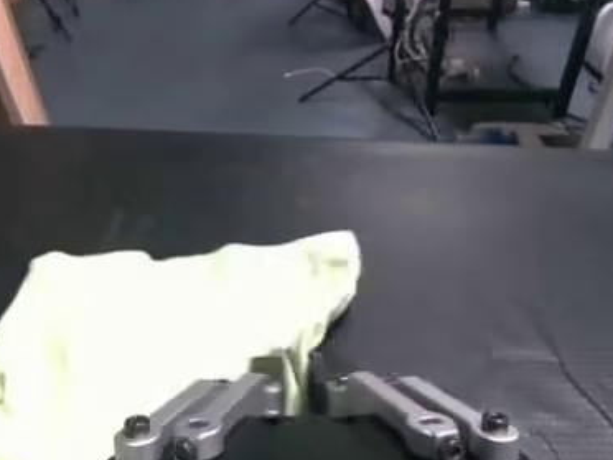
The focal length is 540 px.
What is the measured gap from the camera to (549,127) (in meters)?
2.02

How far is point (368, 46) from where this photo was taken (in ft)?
9.14

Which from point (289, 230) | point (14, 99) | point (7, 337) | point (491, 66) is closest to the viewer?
point (7, 337)

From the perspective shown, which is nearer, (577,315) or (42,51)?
(577,315)

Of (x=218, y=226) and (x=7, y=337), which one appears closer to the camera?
(x=7, y=337)

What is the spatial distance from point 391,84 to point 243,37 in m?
0.99

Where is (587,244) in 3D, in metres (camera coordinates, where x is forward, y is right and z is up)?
(0.285, 0.143, -0.008)

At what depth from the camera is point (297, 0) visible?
3.44 m

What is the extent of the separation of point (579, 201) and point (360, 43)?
2667 mm

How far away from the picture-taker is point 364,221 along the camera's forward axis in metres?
0.30

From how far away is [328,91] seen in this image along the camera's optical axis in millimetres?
2356

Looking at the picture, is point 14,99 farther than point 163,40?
No

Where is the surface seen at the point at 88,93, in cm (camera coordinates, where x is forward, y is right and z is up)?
(240.5, -99.3, 62.0)

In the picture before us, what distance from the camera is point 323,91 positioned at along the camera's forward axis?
7.733ft

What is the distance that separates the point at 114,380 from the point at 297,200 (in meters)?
0.14

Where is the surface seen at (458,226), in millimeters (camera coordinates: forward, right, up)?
(297, 81, 2)

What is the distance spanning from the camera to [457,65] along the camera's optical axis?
2520 millimetres

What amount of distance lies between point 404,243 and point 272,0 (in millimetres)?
3501

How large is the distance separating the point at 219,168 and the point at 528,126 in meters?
1.90

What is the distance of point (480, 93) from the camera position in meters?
2.18

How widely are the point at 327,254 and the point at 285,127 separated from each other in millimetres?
1884

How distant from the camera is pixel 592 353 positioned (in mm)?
232

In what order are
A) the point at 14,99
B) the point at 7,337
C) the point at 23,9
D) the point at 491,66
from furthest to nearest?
the point at 23,9 → the point at 491,66 → the point at 14,99 → the point at 7,337
